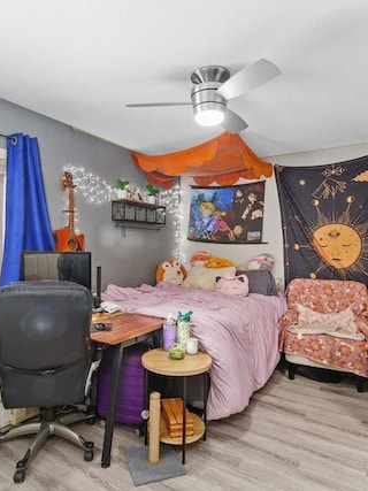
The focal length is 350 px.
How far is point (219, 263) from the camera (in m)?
4.195
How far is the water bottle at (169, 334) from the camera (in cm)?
229.7
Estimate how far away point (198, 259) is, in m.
4.389
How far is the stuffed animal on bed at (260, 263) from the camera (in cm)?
396.5
